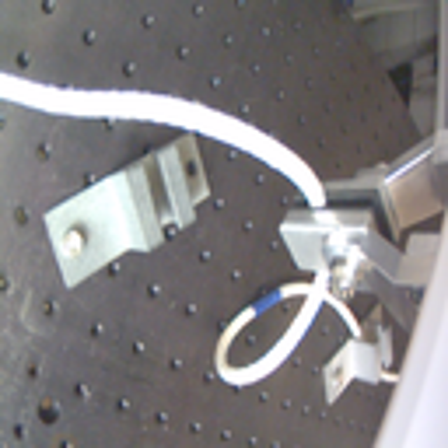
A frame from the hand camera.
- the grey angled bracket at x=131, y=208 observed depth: 16.2 centimeters.
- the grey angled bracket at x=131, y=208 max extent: 8.8 centimeters.
